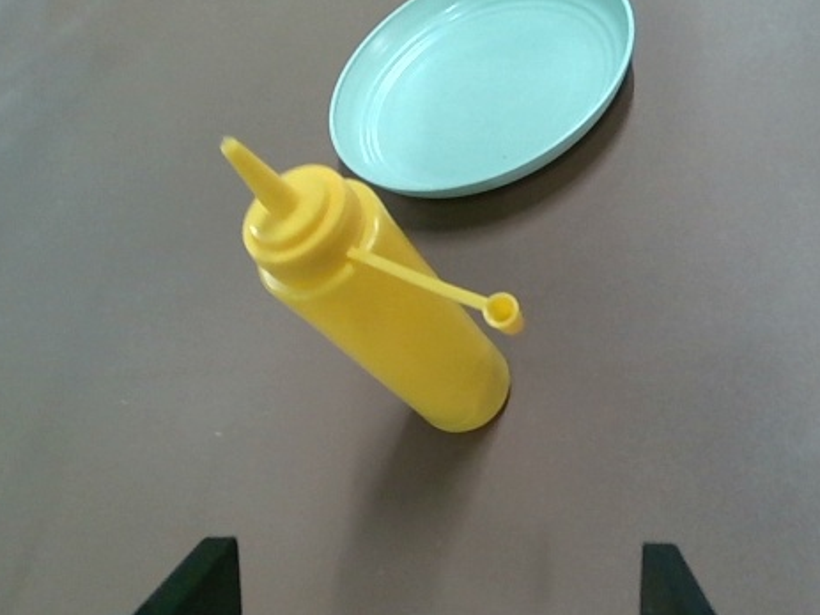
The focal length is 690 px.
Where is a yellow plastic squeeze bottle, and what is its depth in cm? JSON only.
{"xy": [332, 252], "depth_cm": 21.0}
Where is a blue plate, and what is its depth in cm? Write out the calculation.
Position in the image: (500, 64)
Endpoints: (337, 151), (629, 6)
Span in the image = sqrt((629 - 337)^2 + (151 - 6)^2) = 326 px
True span ≈ 19.6 cm
Distance from the camera = focal length * true span / span in the image = 690 * 19.6 / 326 = 41.5 cm
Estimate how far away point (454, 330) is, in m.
0.272
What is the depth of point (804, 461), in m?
0.268
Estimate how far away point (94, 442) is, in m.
0.407
